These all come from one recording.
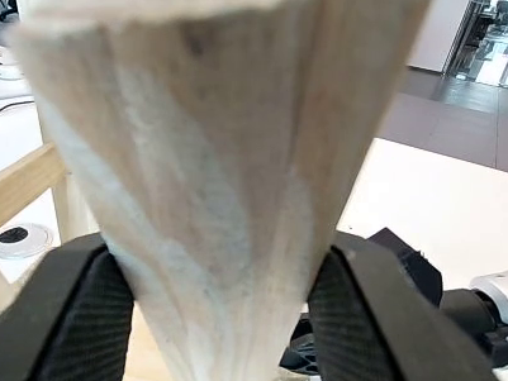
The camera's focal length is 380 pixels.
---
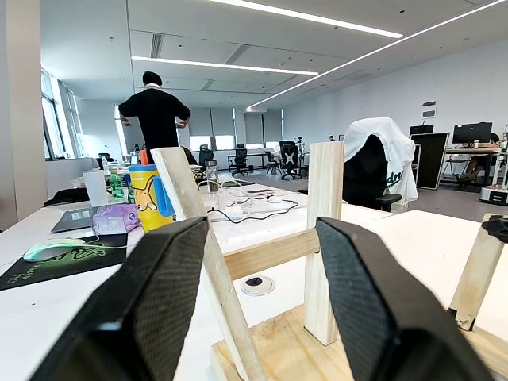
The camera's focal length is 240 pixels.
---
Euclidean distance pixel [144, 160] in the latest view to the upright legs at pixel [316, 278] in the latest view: 49.1 cm
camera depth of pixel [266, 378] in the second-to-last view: 12.0 cm
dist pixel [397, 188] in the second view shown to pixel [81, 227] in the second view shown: 172.0 cm
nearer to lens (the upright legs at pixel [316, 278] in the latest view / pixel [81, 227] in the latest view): the upright legs at pixel [316, 278] in the latest view
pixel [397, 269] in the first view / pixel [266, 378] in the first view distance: 7.1 cm
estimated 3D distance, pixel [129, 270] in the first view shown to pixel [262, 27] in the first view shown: 5.2 cm
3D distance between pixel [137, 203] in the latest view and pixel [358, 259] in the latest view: 61.5 cm
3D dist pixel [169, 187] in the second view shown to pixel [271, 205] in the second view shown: 79.3 cm
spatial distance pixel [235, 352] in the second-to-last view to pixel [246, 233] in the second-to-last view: 4.7 cm
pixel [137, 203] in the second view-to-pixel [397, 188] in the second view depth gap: 101.7 cm
